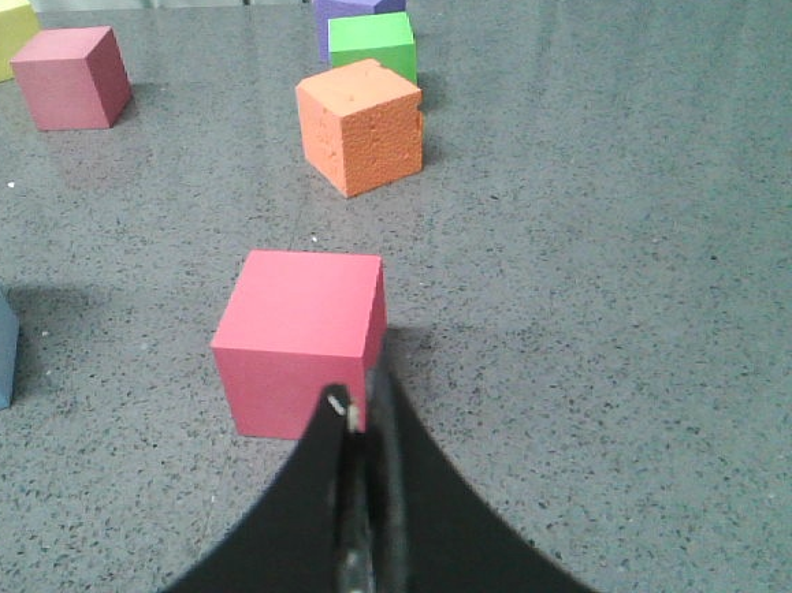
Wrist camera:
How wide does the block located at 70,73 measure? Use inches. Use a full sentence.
Side to side, the width of the block located at 70,73 is about 3.3 inches.

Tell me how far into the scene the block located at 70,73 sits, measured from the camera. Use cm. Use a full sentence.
From the viewpoint of this photo, the block located at 70,73 is 51.3 centimeters away.

